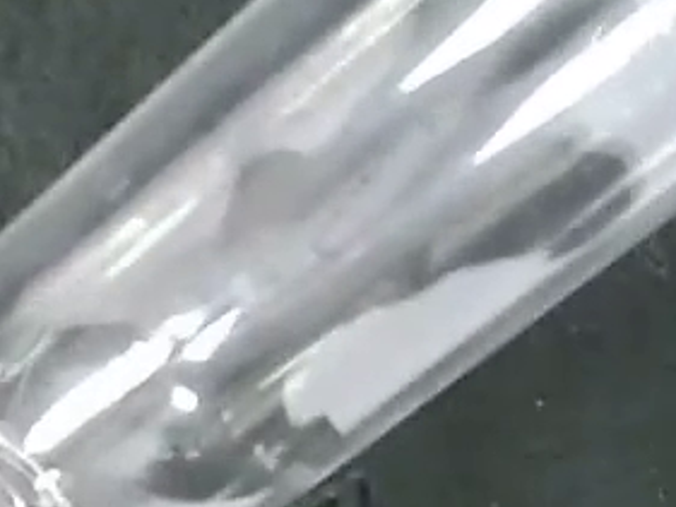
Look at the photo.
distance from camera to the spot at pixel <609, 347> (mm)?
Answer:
139 millimeters
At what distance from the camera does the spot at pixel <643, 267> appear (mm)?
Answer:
135 millimeters
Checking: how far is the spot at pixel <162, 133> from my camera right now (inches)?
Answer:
5.0 inches
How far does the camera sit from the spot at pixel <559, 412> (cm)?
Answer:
14.3 centimeters
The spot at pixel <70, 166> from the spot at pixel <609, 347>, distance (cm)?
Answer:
7.0 centimeters
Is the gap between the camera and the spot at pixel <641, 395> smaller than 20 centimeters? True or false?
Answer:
true
